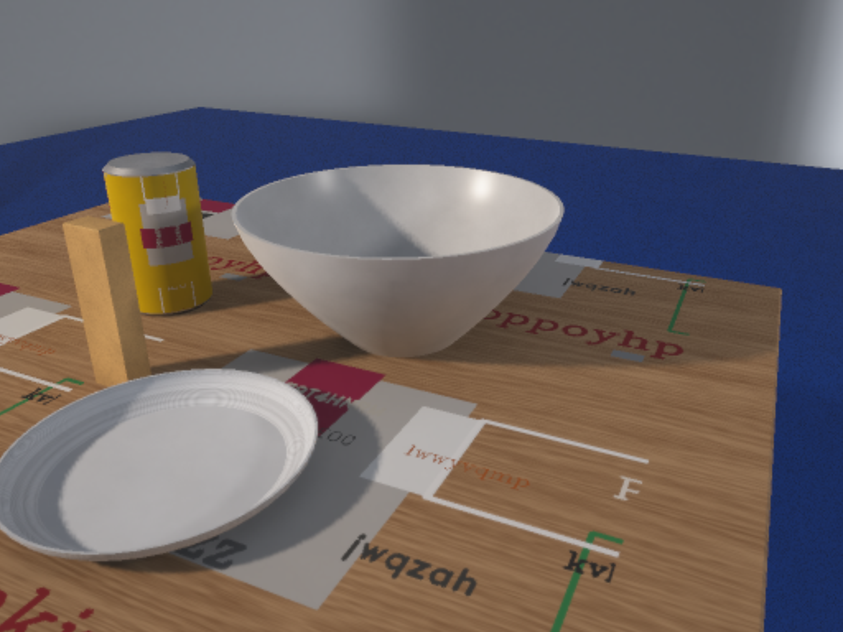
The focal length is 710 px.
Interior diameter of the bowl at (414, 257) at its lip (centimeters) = 23
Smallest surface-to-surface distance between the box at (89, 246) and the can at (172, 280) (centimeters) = 8
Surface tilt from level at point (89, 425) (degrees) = 32
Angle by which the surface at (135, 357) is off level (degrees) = 90
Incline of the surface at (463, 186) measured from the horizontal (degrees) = 67
